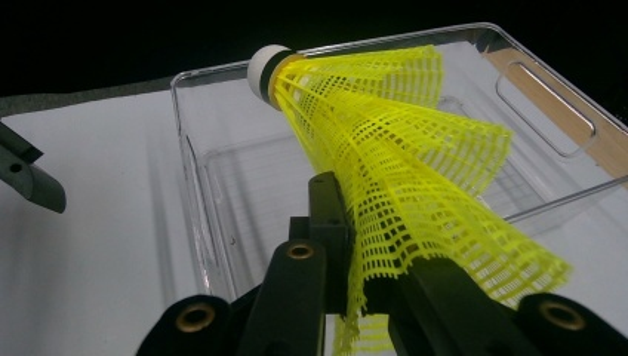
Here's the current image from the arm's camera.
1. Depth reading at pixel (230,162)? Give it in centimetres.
25.9 cm
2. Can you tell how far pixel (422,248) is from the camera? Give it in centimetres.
6.9 cm
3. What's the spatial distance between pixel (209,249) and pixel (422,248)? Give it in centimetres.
17.7 cm
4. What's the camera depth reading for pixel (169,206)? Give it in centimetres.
23.3 cm
